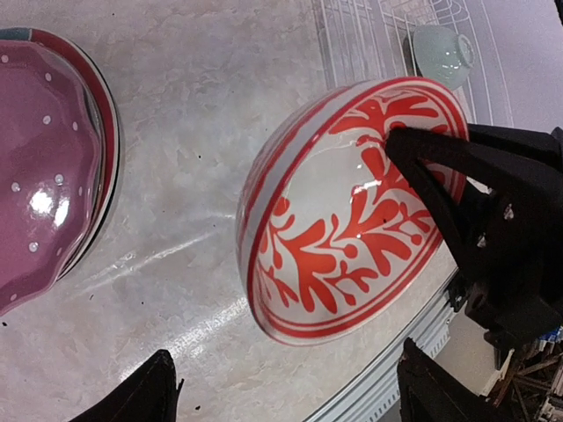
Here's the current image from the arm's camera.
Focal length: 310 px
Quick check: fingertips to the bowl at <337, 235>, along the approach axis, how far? ~7.1 cm
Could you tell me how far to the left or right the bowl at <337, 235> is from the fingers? 2.7 cm right
